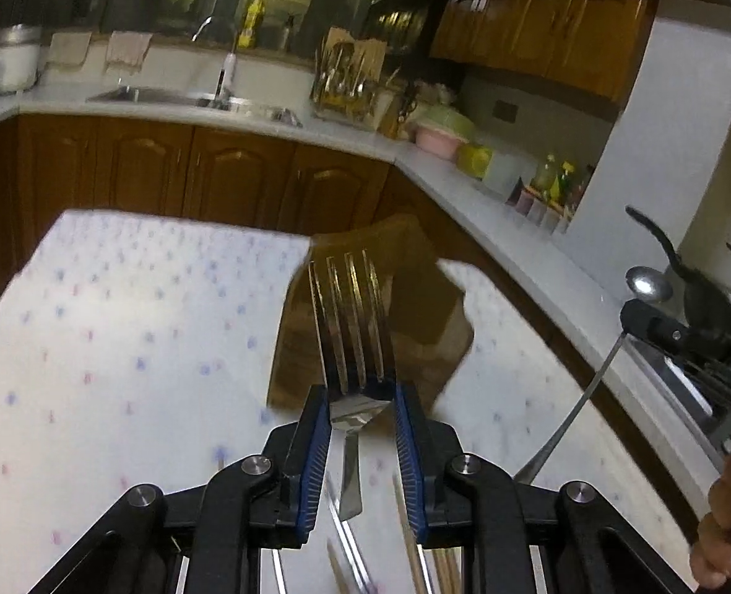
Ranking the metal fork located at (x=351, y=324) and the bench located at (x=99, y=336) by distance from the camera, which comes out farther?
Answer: The bench
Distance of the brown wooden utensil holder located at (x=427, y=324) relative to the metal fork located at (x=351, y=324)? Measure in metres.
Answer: 0.227 m
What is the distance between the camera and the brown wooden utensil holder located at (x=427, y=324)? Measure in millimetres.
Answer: 343 mm
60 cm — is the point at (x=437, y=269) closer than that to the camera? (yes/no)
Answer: Yes
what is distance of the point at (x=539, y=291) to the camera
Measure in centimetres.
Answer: 66.6 cm
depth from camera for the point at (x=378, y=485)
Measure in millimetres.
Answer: 298 mm
